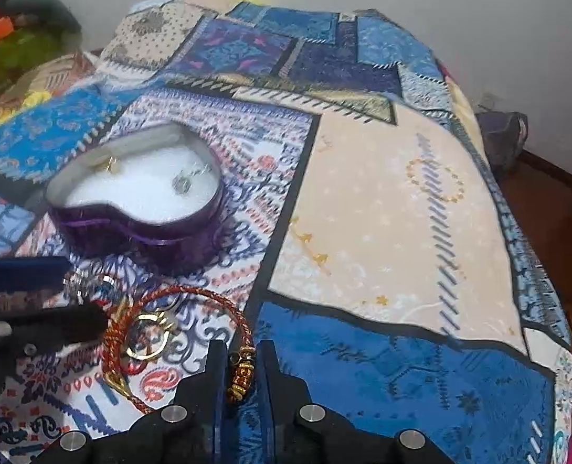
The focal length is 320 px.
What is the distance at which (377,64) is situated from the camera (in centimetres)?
56.5

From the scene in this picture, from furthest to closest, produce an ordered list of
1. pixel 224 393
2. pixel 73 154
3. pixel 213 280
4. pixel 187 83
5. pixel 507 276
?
1. pixel 187 83
2. pixel 73 154
3. pixel 507 276
4. pixel 213 280
5. pixel 224 393

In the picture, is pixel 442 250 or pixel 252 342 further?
pixel 442 250

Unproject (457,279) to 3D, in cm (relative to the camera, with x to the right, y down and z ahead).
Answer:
(10.4, 2.5, 17.4)

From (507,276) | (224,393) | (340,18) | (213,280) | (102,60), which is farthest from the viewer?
(340,18)

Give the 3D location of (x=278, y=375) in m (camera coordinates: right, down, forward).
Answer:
(-0.001, 0.044, 0.093)

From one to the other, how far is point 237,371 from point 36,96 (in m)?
0.764

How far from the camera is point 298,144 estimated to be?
9.71 inches

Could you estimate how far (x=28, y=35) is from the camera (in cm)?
99.5

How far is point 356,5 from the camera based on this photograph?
1.139m

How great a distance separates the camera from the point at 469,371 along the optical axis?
127 millimetres

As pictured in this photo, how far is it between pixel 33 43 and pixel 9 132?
1.496m

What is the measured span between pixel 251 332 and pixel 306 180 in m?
0.121

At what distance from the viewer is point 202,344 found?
0.123 metres

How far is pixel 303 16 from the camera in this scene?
69.7 centimetres

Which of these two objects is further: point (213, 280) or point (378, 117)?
point (378, 117)

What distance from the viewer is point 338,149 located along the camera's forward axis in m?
0.250

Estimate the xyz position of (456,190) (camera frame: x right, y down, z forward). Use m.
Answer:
(0.141, -0.038, 0.240)

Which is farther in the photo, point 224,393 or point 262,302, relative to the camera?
point 262,302

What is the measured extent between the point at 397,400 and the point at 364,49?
671 mm

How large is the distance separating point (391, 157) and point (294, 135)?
0.083m

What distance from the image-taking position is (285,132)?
0.837ft

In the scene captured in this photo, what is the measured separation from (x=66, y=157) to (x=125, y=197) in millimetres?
118
